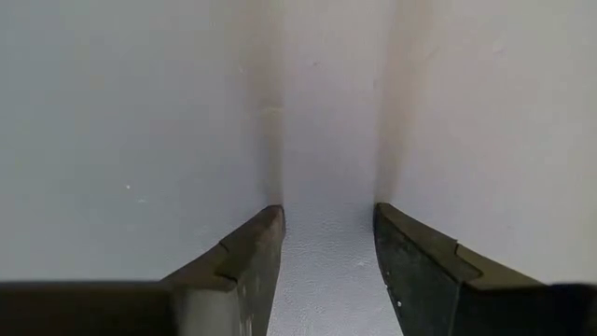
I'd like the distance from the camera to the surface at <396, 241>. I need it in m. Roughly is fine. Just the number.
0.09

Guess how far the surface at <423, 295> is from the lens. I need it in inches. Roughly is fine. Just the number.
3

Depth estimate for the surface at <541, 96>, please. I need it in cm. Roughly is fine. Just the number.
9

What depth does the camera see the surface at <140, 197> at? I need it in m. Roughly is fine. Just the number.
0.09

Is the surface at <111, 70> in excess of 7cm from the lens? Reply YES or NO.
YES

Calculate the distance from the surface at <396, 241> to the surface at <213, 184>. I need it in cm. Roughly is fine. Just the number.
6

